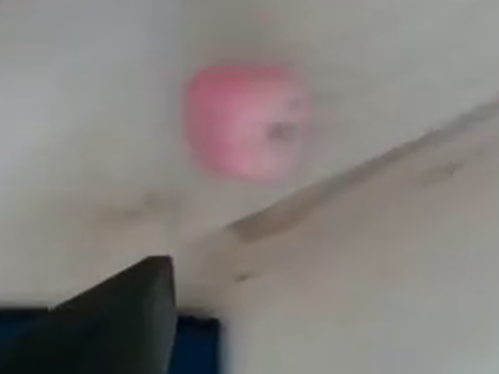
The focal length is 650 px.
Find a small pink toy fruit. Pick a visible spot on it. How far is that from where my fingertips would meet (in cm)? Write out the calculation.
Where the fingertips would meet: at (371, 281), depth ≈ 11.0 cm
Small pink toy fruit: at (245, 99), depth ≈ 15.0 cm
Forward = object depth - fingertip depth = 15.0 - 11.0 = 4.0 cm
Right of the fingertips ≈ -2.5 cm
Down from the fingertips ≈ -3.5 cm
Distance = sqrt(forward^2 + right^2 + down^2) = sqrt(4.0^2 + (-2.5)^2 + (-3.5)^2) = 5.9 cm
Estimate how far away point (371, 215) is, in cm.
19.4
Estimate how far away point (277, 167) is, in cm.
16.2
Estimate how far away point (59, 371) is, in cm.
6.8
